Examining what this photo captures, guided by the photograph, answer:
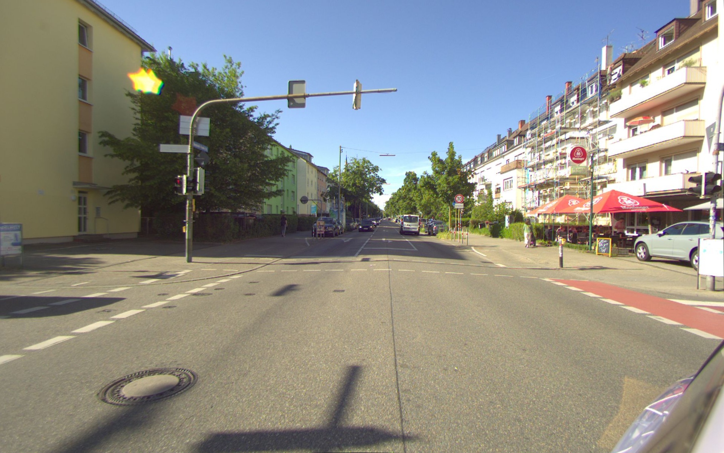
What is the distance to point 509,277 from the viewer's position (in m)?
9.98

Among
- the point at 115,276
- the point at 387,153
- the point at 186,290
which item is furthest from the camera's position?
the point at 387,153

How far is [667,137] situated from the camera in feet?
69.9

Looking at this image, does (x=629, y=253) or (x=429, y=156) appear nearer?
(x=629, y=253)

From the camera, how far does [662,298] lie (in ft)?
25.0

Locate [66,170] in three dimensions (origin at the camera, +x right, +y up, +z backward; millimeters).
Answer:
(-14455, 2482, -18588)

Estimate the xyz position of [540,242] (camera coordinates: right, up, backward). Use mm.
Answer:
(11268, -1231, -23019)

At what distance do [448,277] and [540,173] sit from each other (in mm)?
30729

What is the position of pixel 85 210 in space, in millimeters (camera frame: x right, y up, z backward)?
(-14632, 615, -20163)

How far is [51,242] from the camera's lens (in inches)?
691

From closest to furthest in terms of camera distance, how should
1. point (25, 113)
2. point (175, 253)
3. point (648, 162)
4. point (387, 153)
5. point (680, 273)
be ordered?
point (680, 273) < point (175, 253) < point (25, 113) < point (648, 162) < point (387, 153)

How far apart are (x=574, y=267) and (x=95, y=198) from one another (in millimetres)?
23293

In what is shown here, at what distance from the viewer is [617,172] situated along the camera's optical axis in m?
27.8

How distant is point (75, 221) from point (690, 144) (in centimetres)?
3355

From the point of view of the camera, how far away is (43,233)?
1741 centimetres

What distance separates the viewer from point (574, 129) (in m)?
34.5

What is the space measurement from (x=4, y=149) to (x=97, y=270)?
9491 millimetres

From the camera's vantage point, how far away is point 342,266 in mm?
11598

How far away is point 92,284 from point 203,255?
20.2 feet

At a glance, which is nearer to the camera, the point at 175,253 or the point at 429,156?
the point at 175,253

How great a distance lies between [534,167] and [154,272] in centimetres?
3644

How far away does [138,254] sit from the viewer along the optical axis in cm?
1437

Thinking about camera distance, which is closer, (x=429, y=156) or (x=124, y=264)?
(x=124, y=264)
